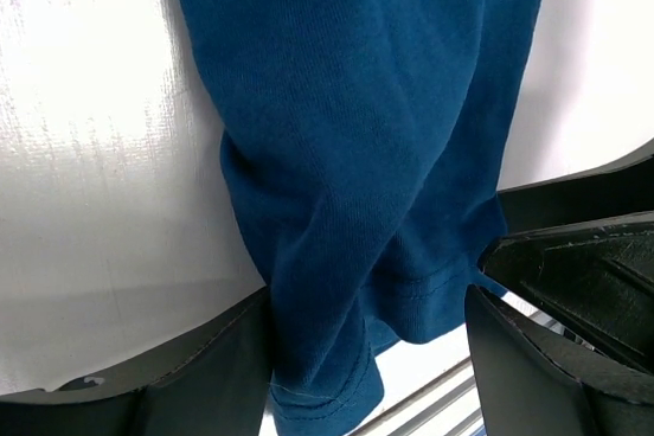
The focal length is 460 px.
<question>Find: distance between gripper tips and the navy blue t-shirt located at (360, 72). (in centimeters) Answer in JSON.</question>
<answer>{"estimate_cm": 7.2}</answer>
